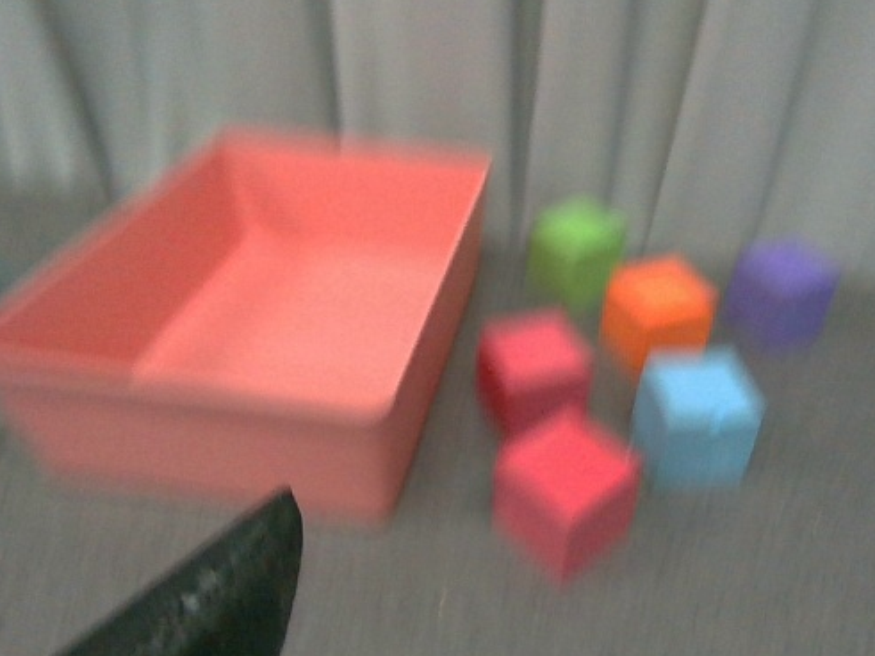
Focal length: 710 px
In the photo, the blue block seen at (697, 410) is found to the right of the gripper.
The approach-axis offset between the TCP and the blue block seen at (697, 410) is twenty-eight centimetres.
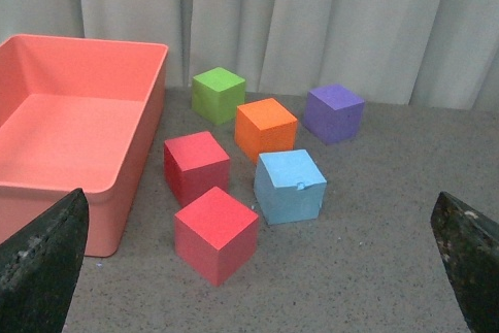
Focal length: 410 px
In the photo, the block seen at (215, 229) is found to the left of the gripper.
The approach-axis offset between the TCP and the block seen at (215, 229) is twenty-one centimetres.
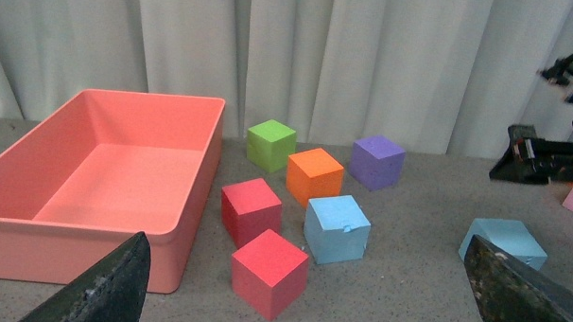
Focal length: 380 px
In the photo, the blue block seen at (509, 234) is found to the right of the gripper.
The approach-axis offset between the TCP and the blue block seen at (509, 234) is twenty-seven centimetres.
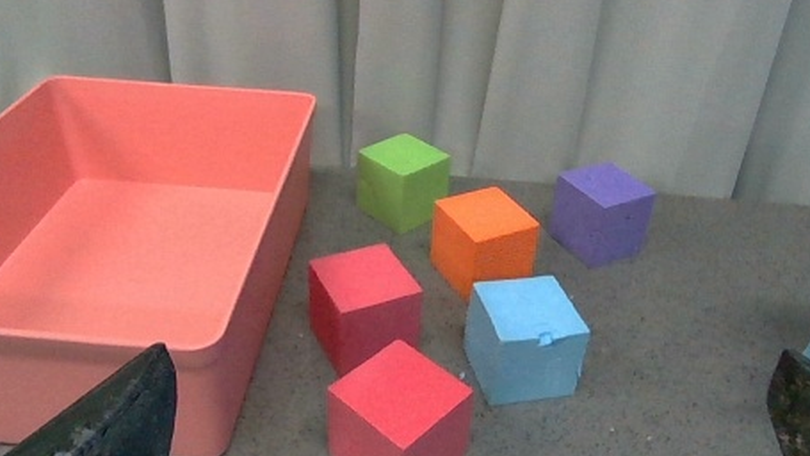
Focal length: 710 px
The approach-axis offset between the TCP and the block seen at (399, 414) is twenty centimetres.
